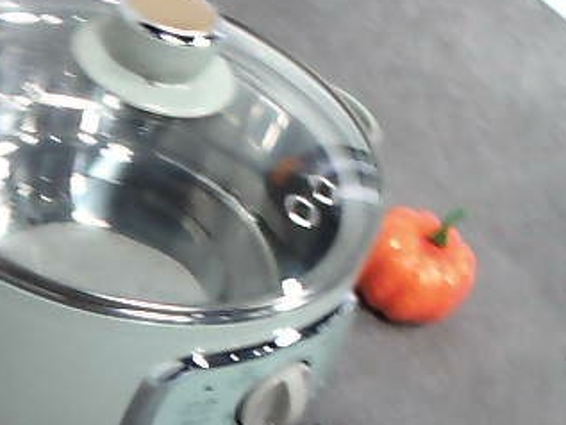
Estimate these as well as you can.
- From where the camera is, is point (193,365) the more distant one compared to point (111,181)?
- No.
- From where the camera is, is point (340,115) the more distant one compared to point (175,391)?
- Yes.
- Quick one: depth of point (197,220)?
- 495mm.
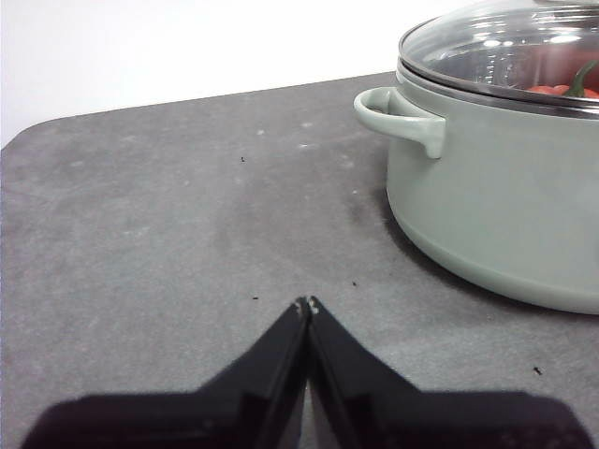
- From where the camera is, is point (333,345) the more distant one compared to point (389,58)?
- No.
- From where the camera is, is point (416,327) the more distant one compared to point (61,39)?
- No.
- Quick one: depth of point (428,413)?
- 54mm.
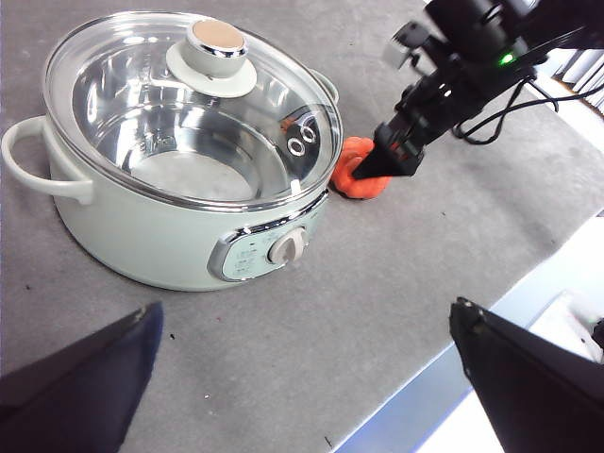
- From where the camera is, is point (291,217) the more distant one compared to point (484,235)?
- No.
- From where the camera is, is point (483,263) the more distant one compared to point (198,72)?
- Yes.
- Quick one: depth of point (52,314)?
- 355mm.
